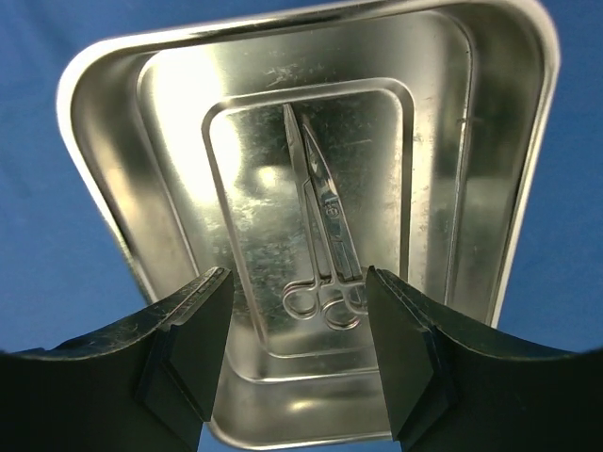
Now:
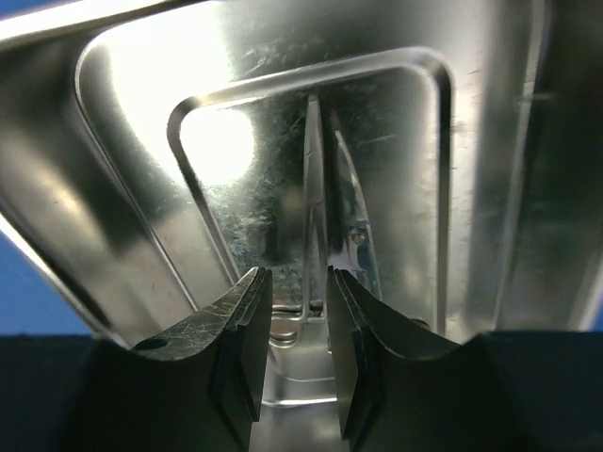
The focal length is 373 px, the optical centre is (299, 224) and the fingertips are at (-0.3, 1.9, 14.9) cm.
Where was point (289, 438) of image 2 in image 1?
[270, 411]
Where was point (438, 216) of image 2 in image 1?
[401, 206]
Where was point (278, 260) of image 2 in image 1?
[275, 238]
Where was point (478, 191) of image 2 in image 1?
[432, 188]
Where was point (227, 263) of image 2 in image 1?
[232, 238]
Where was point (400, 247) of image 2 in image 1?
[372, 230]
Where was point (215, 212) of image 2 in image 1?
[229, 193]
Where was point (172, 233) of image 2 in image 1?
[191, 210]
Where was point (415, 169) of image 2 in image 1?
[385, 167]
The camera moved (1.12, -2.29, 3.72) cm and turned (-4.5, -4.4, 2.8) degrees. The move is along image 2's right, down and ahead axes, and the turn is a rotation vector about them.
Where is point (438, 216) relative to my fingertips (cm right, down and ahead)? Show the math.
In image 1: (401, 206)
Lens distortion: small
Without the rotation = (401, 206) rotated by (4.5, 4.4, -2.8) degrees = (432, 170)
Shift in y = 170 - 216 = -46 px
Pixels from centre = 170 - 224 = -54 px
Depth = (focal length * move down - pixels from centre * move ahead) / shift = (373 * (-2.29) - (-54) * 3.72) / (-46) = (-854.17 - (-200.88)) / (-46) = -653.29 / (-46) = 14.2 cm
Right of the camera = (x - centre x) * depth / focal length = (438 - 299) * 14.2 / 373 = 5.3 cm
Down from the camera = (y - centre y) * depth / focal length = (216 - 224) * 14.2 / 373 = -0.3 cm
From the fingertips = (right, down, depth) - fingertips = (5.3, -0.3, 14.2) - (-0.3, 1.9, 14.9) = (5.6, -2.2, -0.7) cm
Between the fingers? no
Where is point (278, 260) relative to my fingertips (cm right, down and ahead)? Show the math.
In image 1: (275, 238)
Lens distortion: small
Without the rotation = (275, 238) rotated by (4.5, 4.4, -2.8) degrees = (304, 209)
Shift in y = 209 - 260 = -51 px
Pixels from centre = 209 - 224 = -15 px
Depth = (focal length * move down - pixels from centre * move ahead) / shift = (373 * (-2.29) - (-15) * 3.72) / (-51) = (-854.17 - (-55.8)) / (-51) = -798.37 / (-51) = 15.7 cm
Right of the camera = (x - centre x) * depth / focal length = (278 - 299) * 15.7 / 373 = -0.9 cm
Down from the camera = (y - centre y) * depth / focal length = (260 - 224) * 15.7 / 373 = 1.5 cm
From the fingertips = (right, down, depth) - fingertips = (-0.9, 1.5, 15.7) - (-0.3, 1.9, 14.9) = (-0.6, -0.4, 0.8) cm
Between the fingers? maybe
